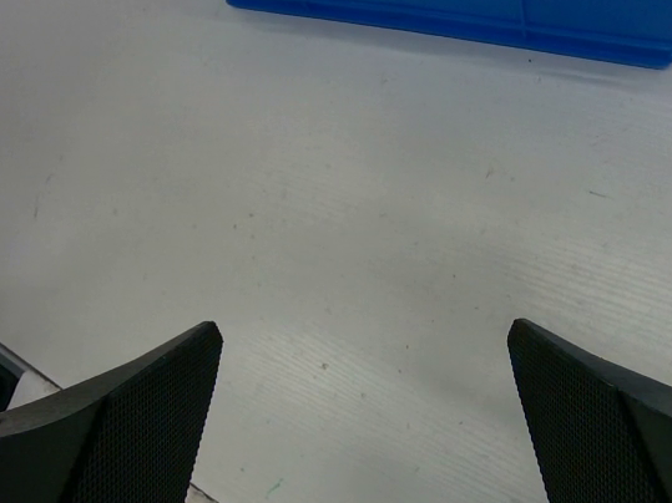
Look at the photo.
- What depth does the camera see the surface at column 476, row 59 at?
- 316 mm
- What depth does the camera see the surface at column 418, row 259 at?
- 304 mm
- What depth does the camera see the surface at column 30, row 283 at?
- 444 mm
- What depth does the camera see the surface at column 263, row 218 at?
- 358 mm
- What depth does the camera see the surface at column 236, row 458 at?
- 327 mm
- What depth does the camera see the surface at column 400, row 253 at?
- 310 mm
